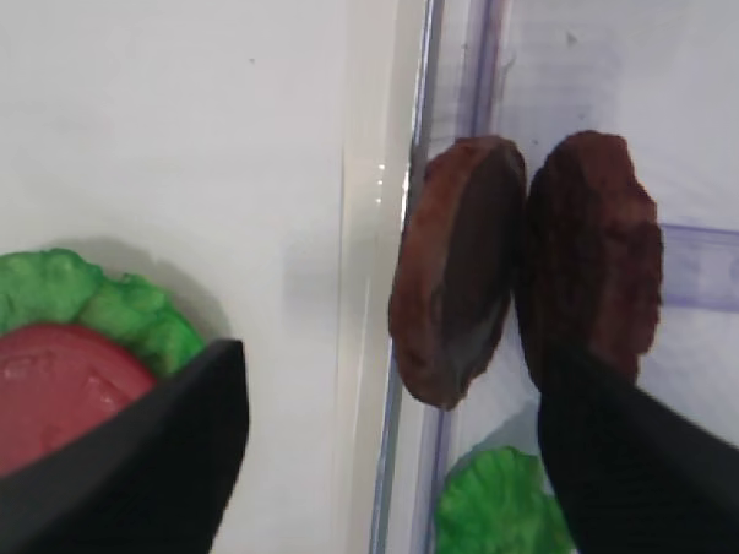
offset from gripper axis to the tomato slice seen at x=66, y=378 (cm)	11.5 to the left and 5.0 down
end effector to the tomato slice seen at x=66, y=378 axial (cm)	7.8
